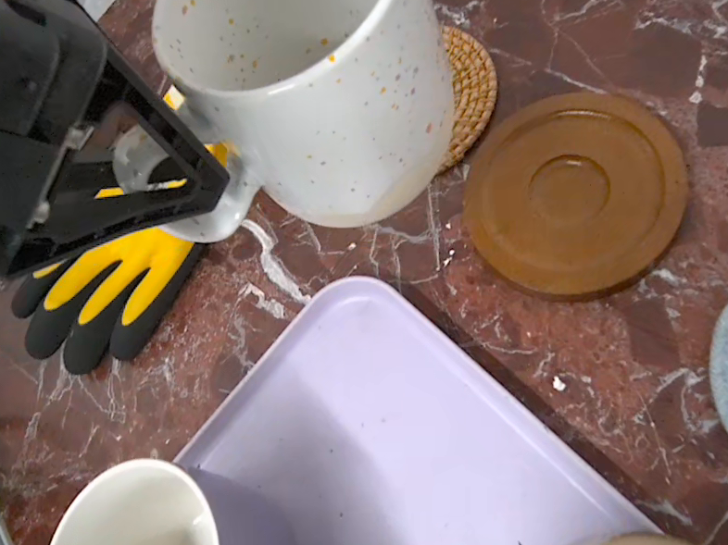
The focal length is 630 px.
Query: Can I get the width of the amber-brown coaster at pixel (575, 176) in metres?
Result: 0.108 m
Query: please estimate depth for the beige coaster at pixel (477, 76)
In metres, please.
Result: 0.376 m
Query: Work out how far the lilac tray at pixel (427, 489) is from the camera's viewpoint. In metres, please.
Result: 0.306 m
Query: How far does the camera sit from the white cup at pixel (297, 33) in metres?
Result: 0.263 m
